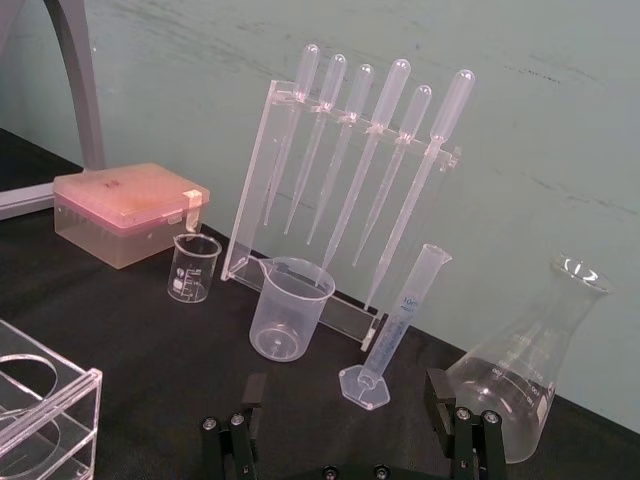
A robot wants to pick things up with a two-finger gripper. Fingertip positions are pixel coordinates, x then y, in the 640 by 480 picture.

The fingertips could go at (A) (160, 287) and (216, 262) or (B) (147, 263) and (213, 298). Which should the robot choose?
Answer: B

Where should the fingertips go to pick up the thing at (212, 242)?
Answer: [[161, 255], [225, 290]]

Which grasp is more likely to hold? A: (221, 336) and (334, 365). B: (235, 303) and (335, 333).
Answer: B

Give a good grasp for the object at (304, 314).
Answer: [[237, 290], [335, 324]]

